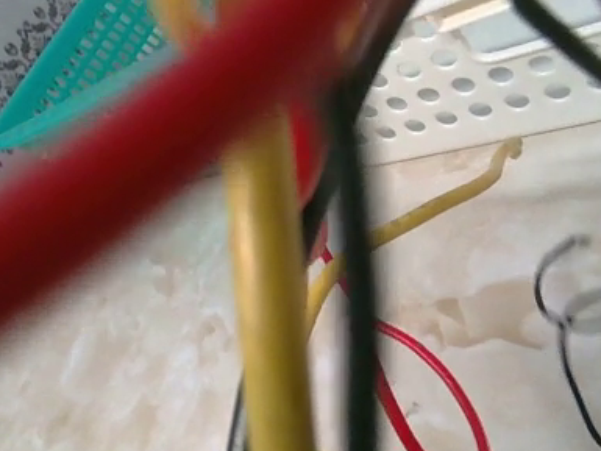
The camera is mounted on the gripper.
The direct distance between the surface at x=440, y=21 and the surface at x=47, y=92 works out to 33.1 centimeters.
Looking through the camera, the surface at x=440, y=21 is about 20.7 centimeters away.
Of the pair the surface at x=593, y=136 and the surface at x=576, y=450, the one farther out is the surface at x=593, y=136.
The distance separating the surface at x=419, y=145 and the surface at x=2, y=440 is roughly 31.2 centimeters.
Between the surface at x=419, y=145 and the surface at x=47, y=92, the lens is nearest to the surface at x=419, y=145.
